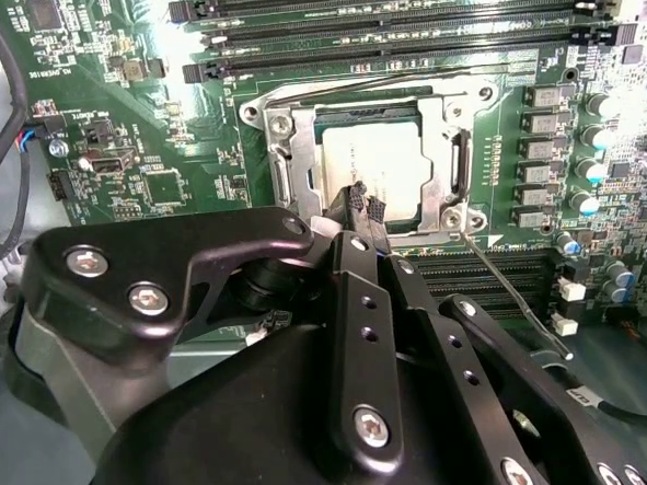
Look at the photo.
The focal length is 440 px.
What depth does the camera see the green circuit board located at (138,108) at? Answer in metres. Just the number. 0.178
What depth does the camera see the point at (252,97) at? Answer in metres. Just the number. 0.174
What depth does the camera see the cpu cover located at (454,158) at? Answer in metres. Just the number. 0.177
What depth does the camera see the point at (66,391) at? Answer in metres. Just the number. 0.068
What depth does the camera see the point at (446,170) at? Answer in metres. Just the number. 0.178
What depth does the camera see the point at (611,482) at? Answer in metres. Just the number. 0.079
